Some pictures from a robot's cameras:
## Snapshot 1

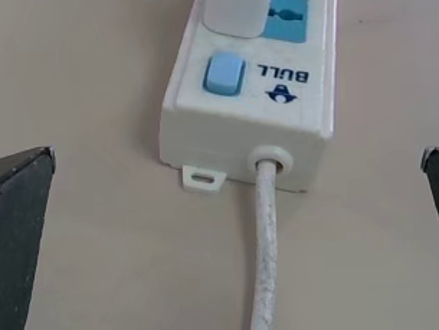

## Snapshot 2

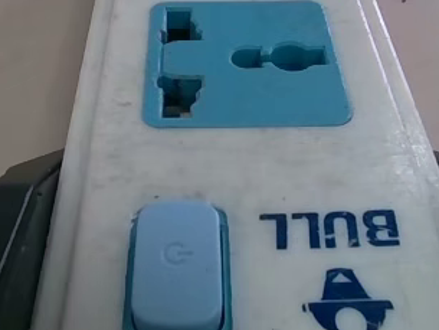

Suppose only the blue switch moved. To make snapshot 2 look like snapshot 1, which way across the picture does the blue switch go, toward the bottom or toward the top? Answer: toward the top
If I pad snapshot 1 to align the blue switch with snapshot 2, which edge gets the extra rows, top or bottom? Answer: top
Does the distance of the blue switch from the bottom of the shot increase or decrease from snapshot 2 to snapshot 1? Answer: increase
